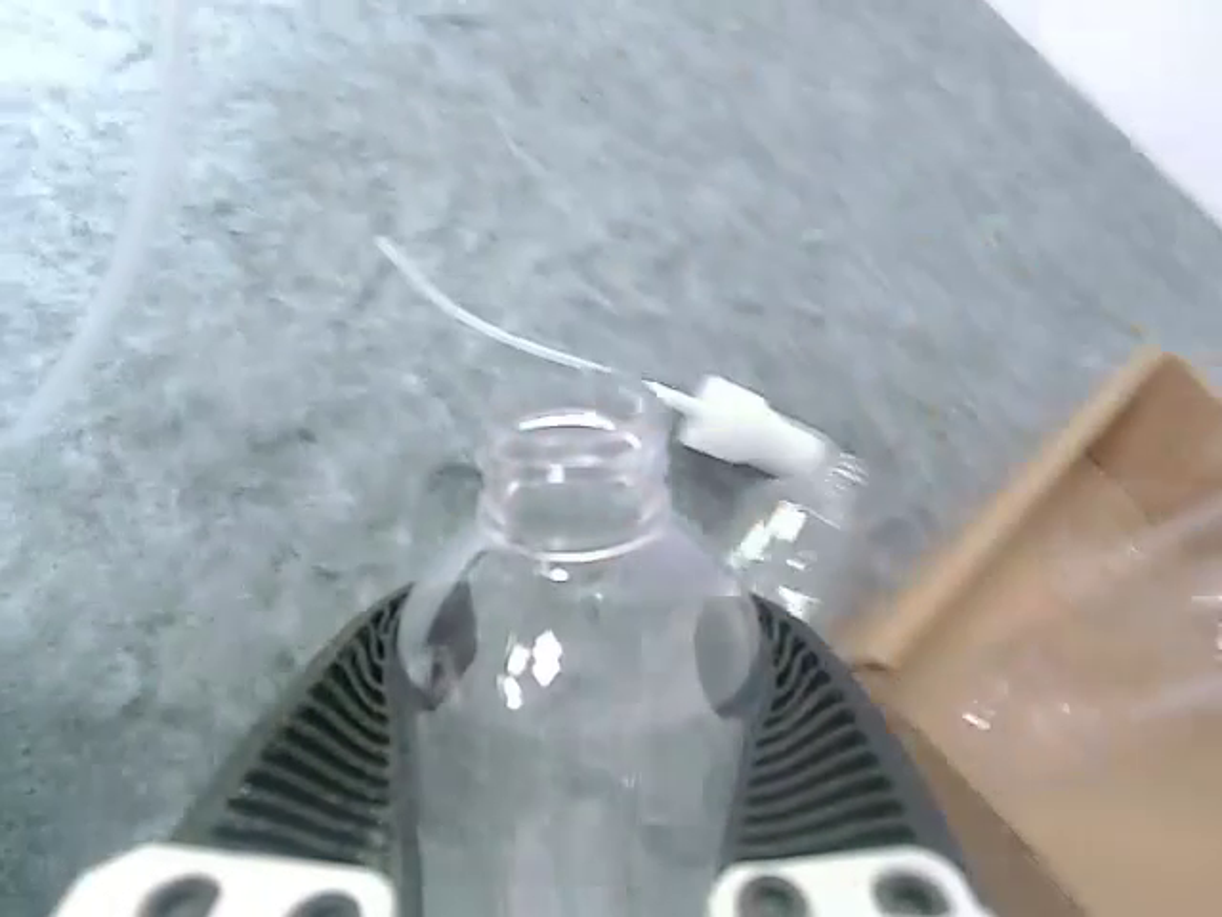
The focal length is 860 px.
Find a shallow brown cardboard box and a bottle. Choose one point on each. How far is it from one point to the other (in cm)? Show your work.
Shallow brown cardboard box: at (1121, 845), depth: about 23.6 cm
Bottle: at (791, 530), depth: about 25.8 cm
Gap across the image: about 12.1 cm
Depth gap = 25.8 - 23.6 = 2.2 cm
Total distance = sqrt(gap across the image^2 + depth gap^2) = sqrt(12.1^2 + 2.2^2) = 12.3 cm
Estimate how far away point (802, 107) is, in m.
0.34
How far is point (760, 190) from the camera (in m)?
0.32
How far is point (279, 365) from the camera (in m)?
0.24
